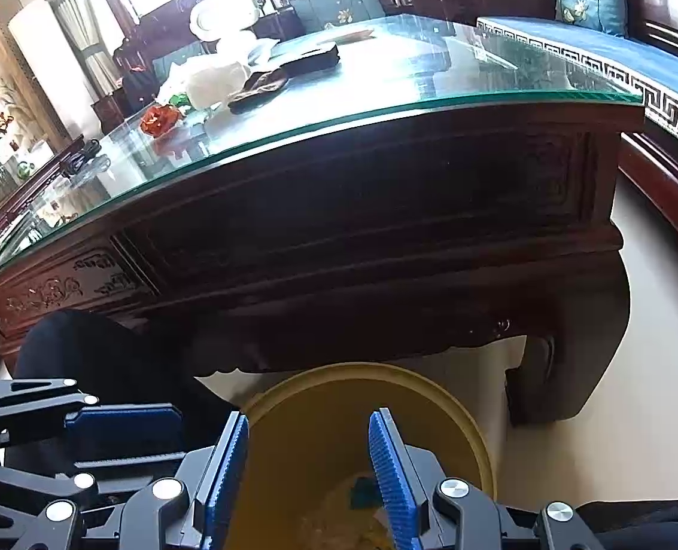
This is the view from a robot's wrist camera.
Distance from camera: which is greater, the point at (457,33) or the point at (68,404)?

point at (457,33)

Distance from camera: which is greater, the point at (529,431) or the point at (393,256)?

point at (529,431)

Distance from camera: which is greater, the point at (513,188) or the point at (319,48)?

point at (319,48)

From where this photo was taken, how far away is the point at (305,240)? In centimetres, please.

31.8

